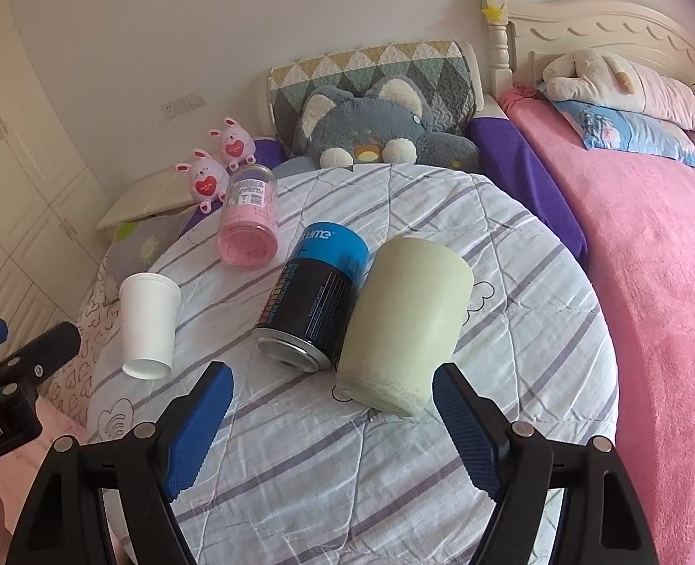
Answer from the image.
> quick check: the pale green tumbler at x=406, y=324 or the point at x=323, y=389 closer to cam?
pale green tumbler at x=406, y=324
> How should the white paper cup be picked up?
Grip it gently around the sides so the thin wall doesn't get crushed.
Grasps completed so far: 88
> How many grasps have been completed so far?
So far, 88 grasps have been completed.
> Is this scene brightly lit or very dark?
Fairly bright, with soft light
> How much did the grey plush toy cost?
Can't tell from the photo
